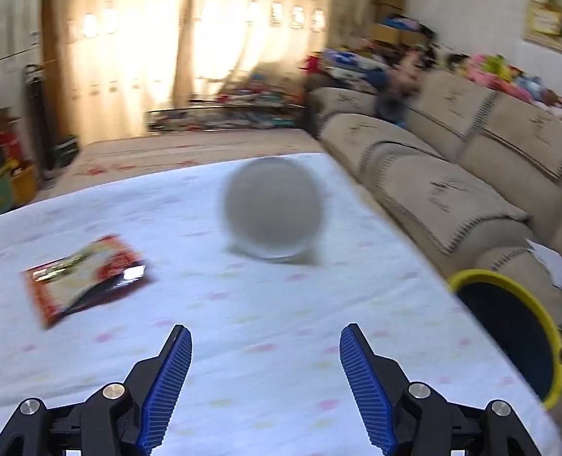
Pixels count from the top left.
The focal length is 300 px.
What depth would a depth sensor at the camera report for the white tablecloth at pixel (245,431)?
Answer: approximately 15 centimeters
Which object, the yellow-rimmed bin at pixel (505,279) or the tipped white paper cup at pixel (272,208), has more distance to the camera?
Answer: the yellow-rimmed bin
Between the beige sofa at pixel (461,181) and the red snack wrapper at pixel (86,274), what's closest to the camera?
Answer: the red snack wrapper
